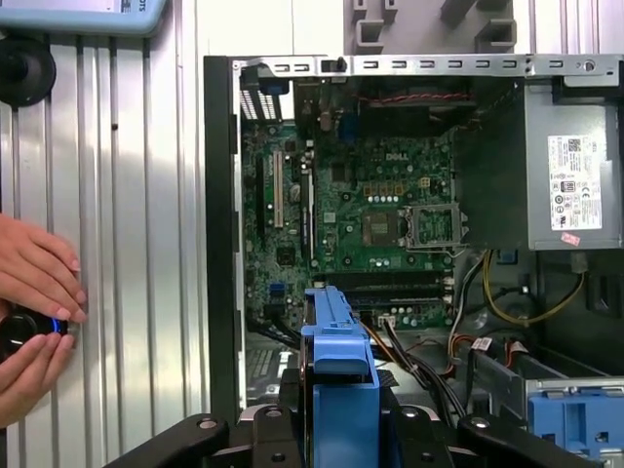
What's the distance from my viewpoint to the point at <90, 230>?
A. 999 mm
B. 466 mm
B
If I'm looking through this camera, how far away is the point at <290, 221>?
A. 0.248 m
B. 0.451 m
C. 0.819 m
B
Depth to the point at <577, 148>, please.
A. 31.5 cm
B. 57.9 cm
A
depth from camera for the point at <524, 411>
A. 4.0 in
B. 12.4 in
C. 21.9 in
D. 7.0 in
B
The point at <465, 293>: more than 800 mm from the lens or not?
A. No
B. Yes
A
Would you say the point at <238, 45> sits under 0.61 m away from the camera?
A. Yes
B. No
A
